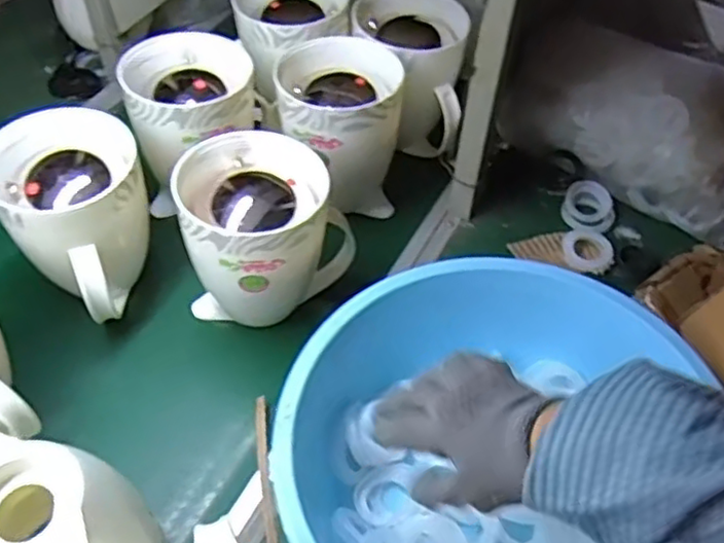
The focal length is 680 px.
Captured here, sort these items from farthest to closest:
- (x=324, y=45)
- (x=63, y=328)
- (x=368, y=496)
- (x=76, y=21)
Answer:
(x=76, y=21), (x=324, y=45), (x=63, y=328), (x=368, y=496)

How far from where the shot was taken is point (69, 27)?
3.484 ft

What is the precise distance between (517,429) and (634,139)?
0.590 meters

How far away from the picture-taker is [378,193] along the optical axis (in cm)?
91.9

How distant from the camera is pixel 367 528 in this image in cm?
62.3

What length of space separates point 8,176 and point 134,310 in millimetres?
201

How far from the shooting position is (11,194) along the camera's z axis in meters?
0.693

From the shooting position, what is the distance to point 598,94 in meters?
0.879

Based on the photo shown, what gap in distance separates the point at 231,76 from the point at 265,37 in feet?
0.251

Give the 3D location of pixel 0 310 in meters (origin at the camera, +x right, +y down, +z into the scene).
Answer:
(-0.383, 0.041, 0.726)

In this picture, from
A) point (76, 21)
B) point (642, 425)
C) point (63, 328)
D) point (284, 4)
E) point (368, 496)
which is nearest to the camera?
point (642, 425)

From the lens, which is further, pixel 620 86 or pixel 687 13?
pixel 687 13

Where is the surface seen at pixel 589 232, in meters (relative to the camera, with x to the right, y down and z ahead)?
(0.292, -0.049, 0.878)

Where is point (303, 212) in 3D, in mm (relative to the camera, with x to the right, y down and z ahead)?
(-60, -61, 712)

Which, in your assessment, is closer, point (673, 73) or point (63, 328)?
point (63, 328)

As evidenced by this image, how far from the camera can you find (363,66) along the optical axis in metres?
0.839

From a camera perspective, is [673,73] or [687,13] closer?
[673,73]

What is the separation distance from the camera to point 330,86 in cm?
82.3

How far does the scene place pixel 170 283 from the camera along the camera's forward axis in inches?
32.27

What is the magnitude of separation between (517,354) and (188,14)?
84.0 cm

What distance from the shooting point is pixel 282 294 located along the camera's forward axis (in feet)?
2.457

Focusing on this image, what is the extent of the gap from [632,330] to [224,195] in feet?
1.381

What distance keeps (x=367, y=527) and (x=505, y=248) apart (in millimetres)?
406
